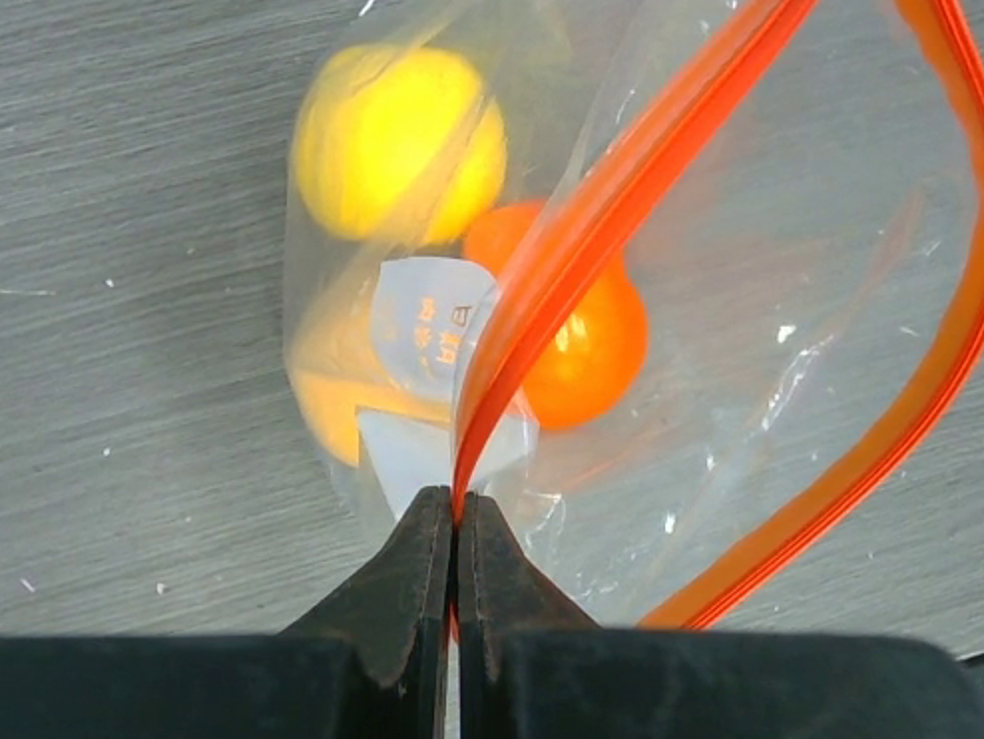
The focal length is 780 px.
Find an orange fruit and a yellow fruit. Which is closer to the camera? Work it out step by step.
Orange fruit: at (586, 369), depth ~ 30.2 cm
Yellow fruit: at (401, 150), depth ~ 27.2 cm
Depths: 27.2 < 30.2
Closer: yellow fruit
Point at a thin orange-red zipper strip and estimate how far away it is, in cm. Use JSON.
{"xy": [927, 385], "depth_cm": 38.3}
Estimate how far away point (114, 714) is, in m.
0.033
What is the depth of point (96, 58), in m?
0.321
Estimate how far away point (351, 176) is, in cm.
27.4
